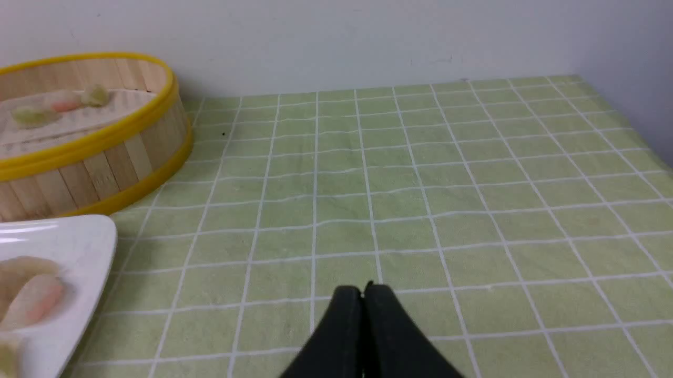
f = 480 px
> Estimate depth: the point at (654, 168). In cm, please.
38.6
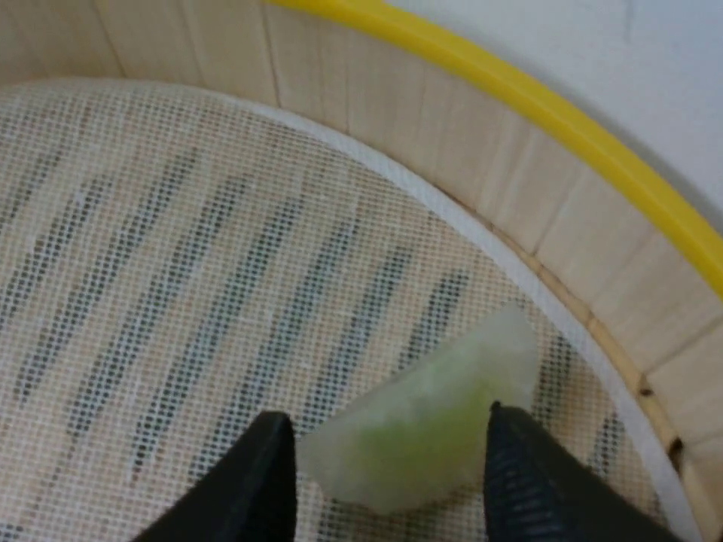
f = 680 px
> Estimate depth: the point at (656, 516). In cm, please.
12.6
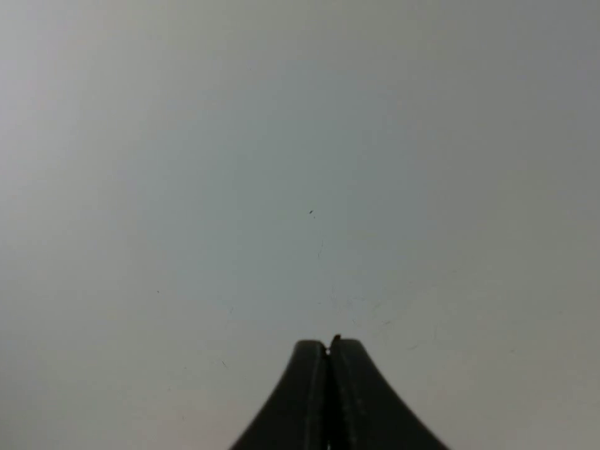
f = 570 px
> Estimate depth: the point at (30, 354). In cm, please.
89.5
